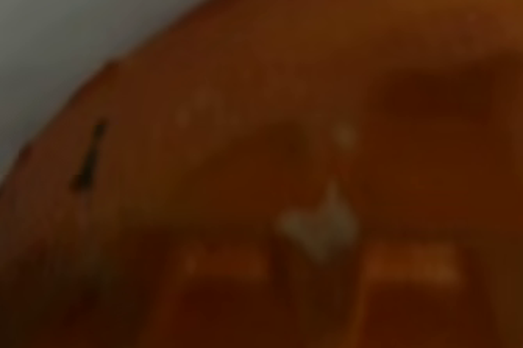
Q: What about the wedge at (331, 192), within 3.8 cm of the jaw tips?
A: Yes.
